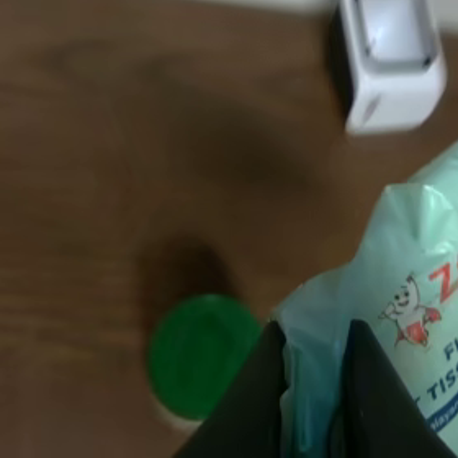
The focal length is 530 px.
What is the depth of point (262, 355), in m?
0.080
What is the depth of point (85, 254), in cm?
38.6
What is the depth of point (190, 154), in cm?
45.0
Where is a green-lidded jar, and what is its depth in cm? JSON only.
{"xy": [206, 336], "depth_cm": 30.0}
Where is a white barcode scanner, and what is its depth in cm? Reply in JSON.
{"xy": [388, 58], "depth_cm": 48.5}
